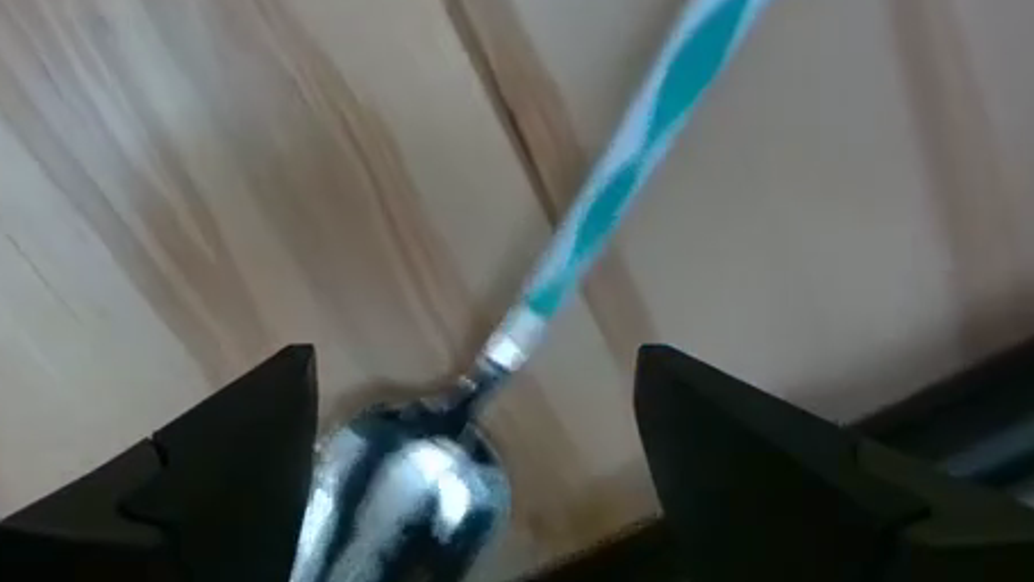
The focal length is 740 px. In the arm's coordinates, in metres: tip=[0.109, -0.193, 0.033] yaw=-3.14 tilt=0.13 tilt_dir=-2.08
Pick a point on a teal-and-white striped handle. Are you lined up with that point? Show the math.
Teal-and-white striped handle: at (673, 85)
Spot straight below the gripper: (447, 296)
Offset right in the picture ≈ 0.042 m
Offset up in the picture ≈ 0.042 m
Picture right, in the arm's axes = (cos(yaw), sin(yaw)) = (cos(-3.14), sin(-3.14)) = (-1.000, -0.002)
Picture up, in the arm's axes = (-sin(yaw), cos(yaw)) = (0.002, -1.000)
Move = offset right × picture right + offset up × picture up = 0.042 × (-1.000, -0.002) + 0.042 × (0.002, -1.000) = (-0.042, -0.042) m
Target = tip + move = (0.109, -0.193) + (-0.042, -0.042) = (0.067, -0.235) m
Length of the move = √((-0.042)² + (-0.042)²) = 0.059 m
Lined up (within 0.02 m)? 0.059 ≥ 0.02, so no
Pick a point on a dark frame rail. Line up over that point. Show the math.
Dark frame rail: at (1016, 401)
Spot straight below the gripper: (447, 296)
Offset right in the picture ≈ 0.119 m
Offset up in the picture ≈ -0.022 m
Picture right, in the arm's axes = (cos(yaw), sin(yaw)) = (cos(-3.14), sin(-3.14)) = (-1.000, -0.002)
Picture up, in the arm's axes = (-sin(yaw), cos(yaw)) = (0.002, -1.000)
Move = offset right × picture right + offset up × picture up = 0.119 × (-1.000, -0.002) + (-0.022) × (0.002, -1.000) = (-0.119, 0.022) m
Target = tip + move = (0.109, -0.193) + (-0.119, 0.022) = (-0.010, -0.171) m
Length of the move = √((-0.119)² + 0.022²) = 0.121 m
Lined up before the move (within 0.02 m)? 0.121 ≥ 0.02, so no
